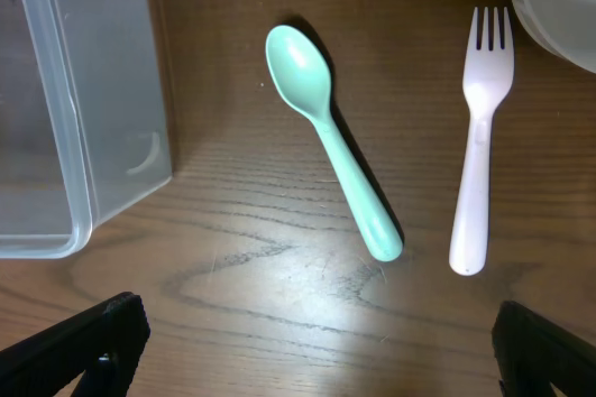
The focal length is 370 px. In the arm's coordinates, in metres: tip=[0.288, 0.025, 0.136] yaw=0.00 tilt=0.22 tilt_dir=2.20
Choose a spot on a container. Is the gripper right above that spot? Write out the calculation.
Container: at (24, 117)
Going straight down, the gripper lands at: (345, 194)
Offset right in the image ≈ -0.234 m
Offset up in the image ≈ 0.047 m
Image right, in the arm's axes = (cos(yaw), sin(yaw)) = (cos(0.00), sin(0.00)) = (1.000, 0.000)
Image up, in the arm's axes = (-sin(yaw), cos(yaw)) = (0.000, 1.000)
Move = offset right × image right + offset up × image up = -0.234 × (1.000, 0.000) + 0.047 × (0.000, 1.000) = (-0.234, 0.047) m
Goal = tip + move = (0.288, 0.025) + (-0.234, 0.047) = (0.054, 0.072) m
Distance to move = √((-0.234)² + 0.047²) = 0.239 m
Lined up (within 0.02 m)? 0.239 ≥ 0.02, so no
